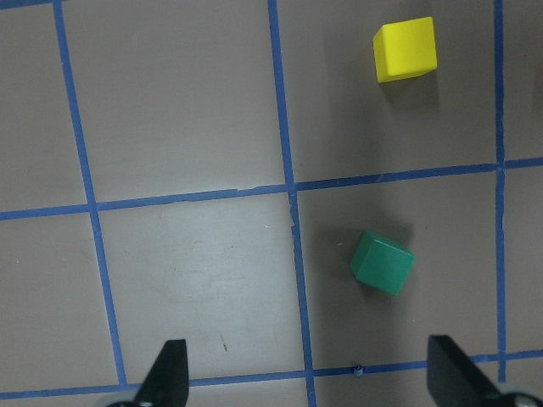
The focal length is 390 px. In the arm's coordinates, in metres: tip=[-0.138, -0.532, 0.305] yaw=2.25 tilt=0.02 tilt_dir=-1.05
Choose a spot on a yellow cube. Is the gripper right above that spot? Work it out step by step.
Yellow cube: at (404, 46)
Going straight down, the gripper lands at: (292, 224)
Offset right in the picture ≈ 0.113 m
Offset up in the picture ≈ 0.185 m
Picture right, in the arm's axes = (cos(yaw), sin(yaw)) = (cos(2.25), sin(2.25)) = (-0.628, 0.778)
Picture up, in the arm's axes = (-sin(yaw), cos(yaw)) = (-0.778, -0.628)
Move = offset right * picture right + offset up * picture up = 0.113 * (-0.628, 0.778) + 0.185 * (-0.778, -0.628) = (-0.215, -0.028) m
New position = tip + move = (-0.138, -0.532) + (-0.215, -0.028) = (-0.353, -0.560) m
Length of the move = sqrt((-0.215)^2 + (-0.028)^2) = 0.217 m
Lined up (within 0.02 m)? 0.217 >= 0.02, so no
